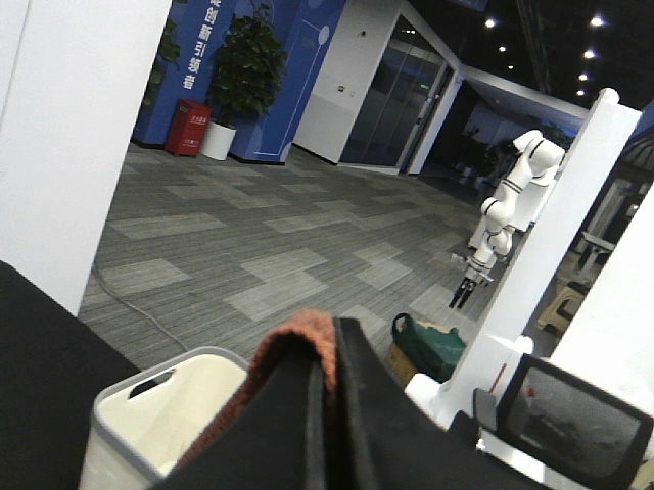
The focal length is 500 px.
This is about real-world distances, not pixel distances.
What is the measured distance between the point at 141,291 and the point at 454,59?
6269 mm

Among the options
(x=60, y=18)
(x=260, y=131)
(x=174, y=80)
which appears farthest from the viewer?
(x=260, y=131)

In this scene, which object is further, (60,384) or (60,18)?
(60,18)

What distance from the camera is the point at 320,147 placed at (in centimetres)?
740.6

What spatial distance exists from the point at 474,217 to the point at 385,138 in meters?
1.813

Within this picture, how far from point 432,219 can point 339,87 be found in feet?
7.604

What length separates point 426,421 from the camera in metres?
0.076

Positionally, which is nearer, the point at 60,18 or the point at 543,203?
the point at 60,18

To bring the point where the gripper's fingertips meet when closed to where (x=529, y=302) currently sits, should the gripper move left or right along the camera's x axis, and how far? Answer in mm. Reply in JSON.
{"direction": "right", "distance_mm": 739}

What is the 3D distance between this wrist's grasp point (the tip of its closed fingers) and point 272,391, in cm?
3.8

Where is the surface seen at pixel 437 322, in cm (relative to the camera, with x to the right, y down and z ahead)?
(80.1, 70.7, 359.1)

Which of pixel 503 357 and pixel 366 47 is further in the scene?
pixel 366 47

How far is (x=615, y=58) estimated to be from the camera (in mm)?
6449

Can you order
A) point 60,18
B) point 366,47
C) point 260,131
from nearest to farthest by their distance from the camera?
point 60,18 → point 260,131 → point 366,47

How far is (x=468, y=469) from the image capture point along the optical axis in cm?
6.3

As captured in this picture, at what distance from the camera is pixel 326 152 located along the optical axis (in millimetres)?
7374

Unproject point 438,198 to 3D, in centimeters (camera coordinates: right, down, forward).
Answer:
(178.5, -38.0, 791.1)

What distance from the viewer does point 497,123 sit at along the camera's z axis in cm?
746.5

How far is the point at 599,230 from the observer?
5.904 meters

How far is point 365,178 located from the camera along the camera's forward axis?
7.520m

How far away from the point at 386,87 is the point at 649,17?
3.224 meters

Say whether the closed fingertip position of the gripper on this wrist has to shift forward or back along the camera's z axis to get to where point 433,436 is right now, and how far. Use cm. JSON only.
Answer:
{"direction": "back", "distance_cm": 4.9}

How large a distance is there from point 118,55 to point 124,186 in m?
2.706

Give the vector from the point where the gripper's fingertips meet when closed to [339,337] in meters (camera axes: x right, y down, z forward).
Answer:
(0.003, -0.008, -0.016)

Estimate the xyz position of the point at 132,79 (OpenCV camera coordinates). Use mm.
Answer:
(-509, -380, 1341)

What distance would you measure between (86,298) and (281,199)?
280.3 centimetres

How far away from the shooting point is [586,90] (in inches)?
279.16
